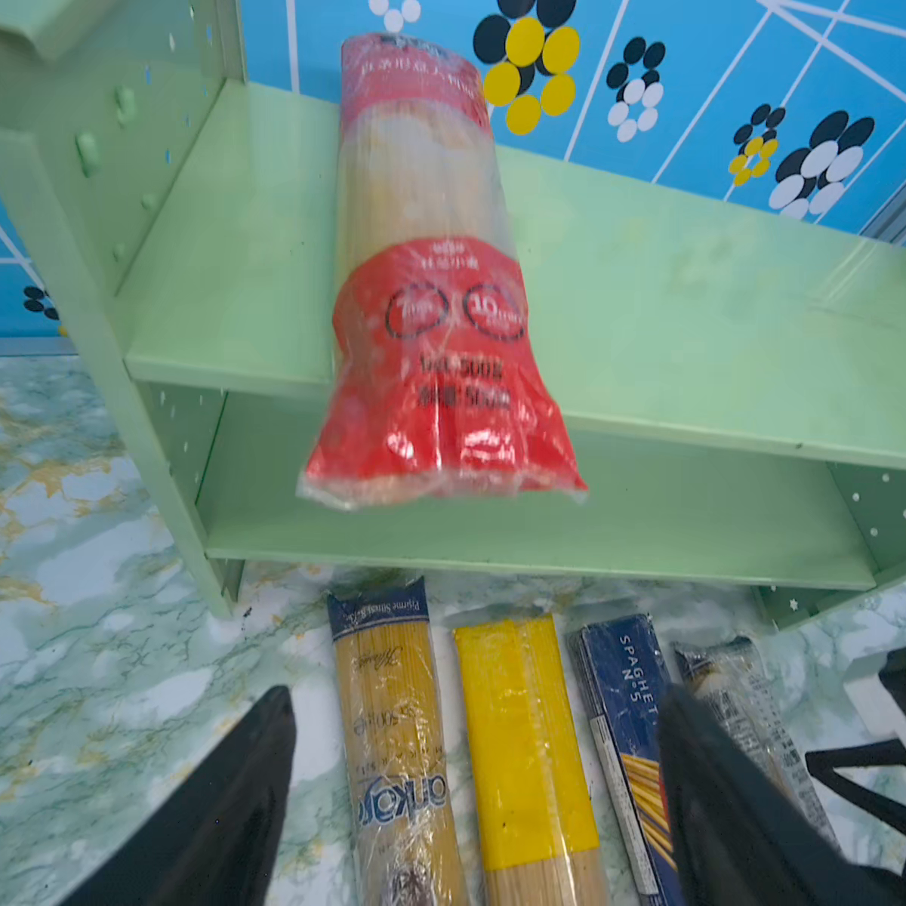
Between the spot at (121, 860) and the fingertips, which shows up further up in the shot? the fingertips
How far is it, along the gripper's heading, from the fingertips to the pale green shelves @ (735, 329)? approx. 0.200m
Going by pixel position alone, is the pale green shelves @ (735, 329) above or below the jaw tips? above
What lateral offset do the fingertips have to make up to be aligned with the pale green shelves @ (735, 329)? right: 0.143m
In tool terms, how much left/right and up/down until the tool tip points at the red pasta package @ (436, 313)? left: 0.009m, up: 0.048m
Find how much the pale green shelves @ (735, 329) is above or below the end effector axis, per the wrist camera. up: 0.009m
